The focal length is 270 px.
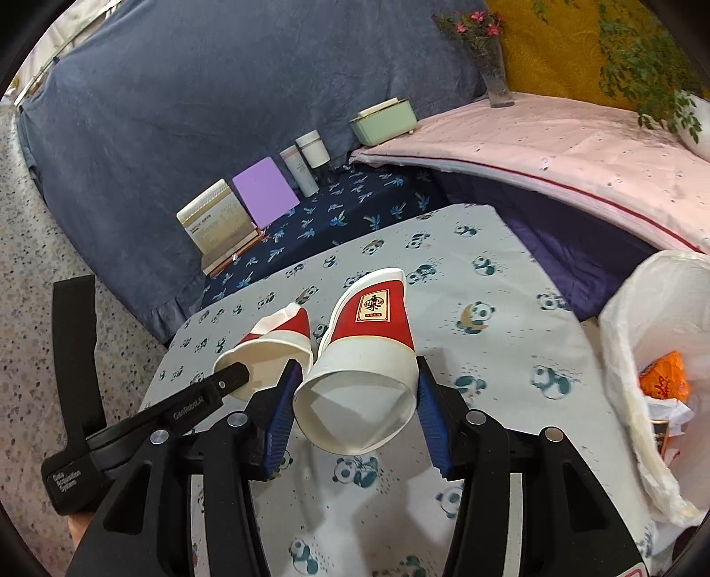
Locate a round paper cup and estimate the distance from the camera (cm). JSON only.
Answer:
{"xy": [368, 351], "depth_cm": 10.0}

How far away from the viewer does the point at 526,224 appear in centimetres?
53.7

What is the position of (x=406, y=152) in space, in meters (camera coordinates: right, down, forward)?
(0.117, -0.350, 0.583)

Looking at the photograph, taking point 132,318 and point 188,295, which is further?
point 188,295

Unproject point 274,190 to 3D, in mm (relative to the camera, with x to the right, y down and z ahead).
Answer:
(-279, -365, 846)

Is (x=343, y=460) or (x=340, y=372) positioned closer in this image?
(x=340, y=372)

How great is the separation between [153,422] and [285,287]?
1.138ft

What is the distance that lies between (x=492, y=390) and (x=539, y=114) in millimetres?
769

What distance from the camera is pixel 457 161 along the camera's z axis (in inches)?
16.96

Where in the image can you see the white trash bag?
(621, 337)

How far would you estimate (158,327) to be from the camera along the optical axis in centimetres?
79.5

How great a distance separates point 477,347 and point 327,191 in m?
0.770

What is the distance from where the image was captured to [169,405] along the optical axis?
9.4cm

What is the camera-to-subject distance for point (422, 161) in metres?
0.534

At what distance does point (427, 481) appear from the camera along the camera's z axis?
0.147 metres

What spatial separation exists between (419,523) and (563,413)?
117 mm

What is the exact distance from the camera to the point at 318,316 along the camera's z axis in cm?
32.8

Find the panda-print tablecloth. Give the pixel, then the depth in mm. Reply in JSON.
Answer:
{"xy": [510, 355], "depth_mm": 184}

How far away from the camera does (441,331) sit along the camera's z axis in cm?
23.2

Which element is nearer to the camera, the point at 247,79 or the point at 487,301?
the point at 487,301
